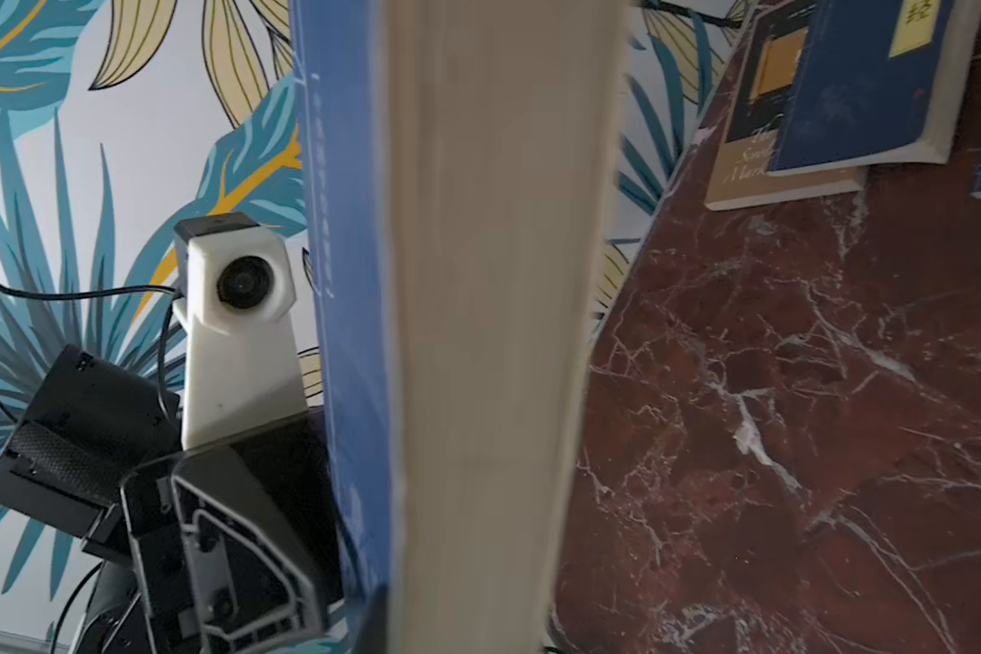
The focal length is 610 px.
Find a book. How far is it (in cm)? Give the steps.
Location: (875, 104)
Endpoints: (813, 23), (968, 62)
Span in pixels = √((968 − 813)² + (62 − 23)²) = 160 px
Actual span ≈ 13.5 cm
Depth = focal length × actual span ÷ span in pixels = 610 × 13.5 ÷ 160 = 51.5 cm
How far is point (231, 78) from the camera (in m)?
0.589
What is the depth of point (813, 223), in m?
0.512
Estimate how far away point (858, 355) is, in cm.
43.7
